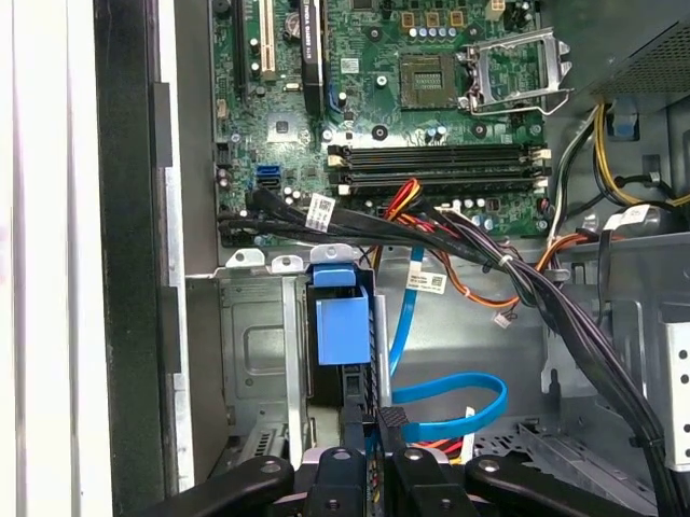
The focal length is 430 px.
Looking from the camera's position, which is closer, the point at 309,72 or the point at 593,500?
the point at 593,500

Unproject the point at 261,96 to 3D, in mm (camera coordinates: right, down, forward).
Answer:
(-59, -122, 312)

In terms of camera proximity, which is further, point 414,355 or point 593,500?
point 414,355

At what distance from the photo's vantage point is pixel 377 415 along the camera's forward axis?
15.9cm

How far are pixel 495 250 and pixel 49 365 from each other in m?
0.329

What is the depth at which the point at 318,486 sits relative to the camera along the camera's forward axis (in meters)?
0.097

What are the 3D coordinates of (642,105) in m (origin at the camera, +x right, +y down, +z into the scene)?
(0.225, -0.119, 0.317)

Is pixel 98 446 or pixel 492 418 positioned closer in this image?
pixel 492 418

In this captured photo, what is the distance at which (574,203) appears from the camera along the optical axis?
32.9cm

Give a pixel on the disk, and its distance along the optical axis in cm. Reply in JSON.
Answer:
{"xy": [343, 329], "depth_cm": 17.2}

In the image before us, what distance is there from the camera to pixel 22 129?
0.321 metres

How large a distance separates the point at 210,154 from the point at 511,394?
0.288m

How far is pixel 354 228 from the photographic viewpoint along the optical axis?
244 millimetres

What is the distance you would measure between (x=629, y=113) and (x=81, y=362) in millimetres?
464

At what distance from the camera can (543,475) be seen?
0.341 feet

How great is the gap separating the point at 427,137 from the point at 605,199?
0.146 meters

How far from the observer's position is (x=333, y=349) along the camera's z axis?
17.1 cm

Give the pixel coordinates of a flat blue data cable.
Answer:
(453,381)

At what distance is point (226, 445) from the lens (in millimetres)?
299
